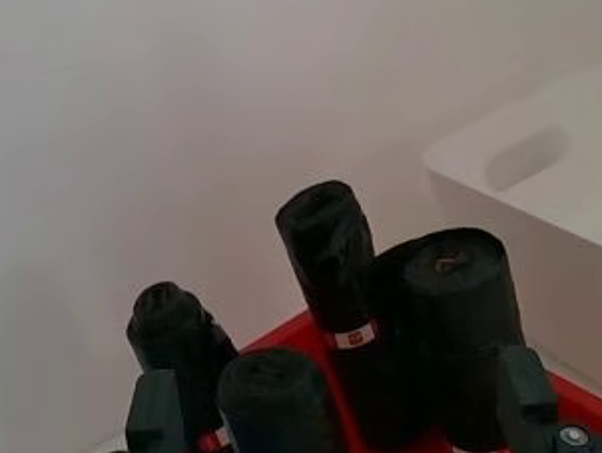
> Tell me how far into the scene the surface at (389, 72) sits, measured from the camera.
59.1 cm
> Tell me the distance from the camera to the surface at (248, 12).
52.5 cm
> Find the distance between the surface at (389, 72) and the surface at (300, 58).
7.8 cm
> Give me the depth of the surface at (186, 92).
52.2 cm
> Please identify which of the surface at (541, 260) and the surface at (300, 58) is nearest the camera.
the surface at (541, 260)
> Measure the straight-line distance from the surface at (248, 12) to the surface at (541, 260).
24.9 cm
> How far does the camera sit from the surface at (333, 66)?
56.7 cm
> Camera distance of the surface at (174, 358)?
36.8 cm
